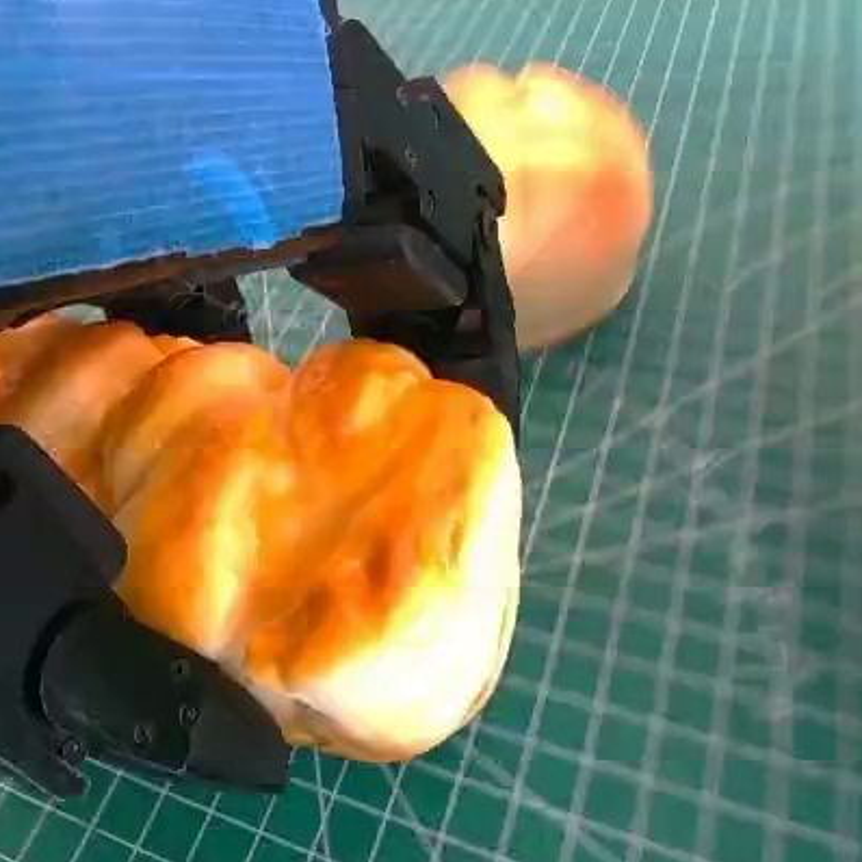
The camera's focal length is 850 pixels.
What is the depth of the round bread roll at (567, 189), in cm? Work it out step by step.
True span ≈ 6.2 cm
Edges: (531, 65), (604, 315)
Apparent span = √((604 − 531)² + (315 − 65)²) = 260 px
Depth = focal length × true span ÷ apparent span = 850 × 6.2 ÷ 260 = 20.3 cm
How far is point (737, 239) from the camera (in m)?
0.221
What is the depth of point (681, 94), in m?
0.271
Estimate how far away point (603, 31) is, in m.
0.307
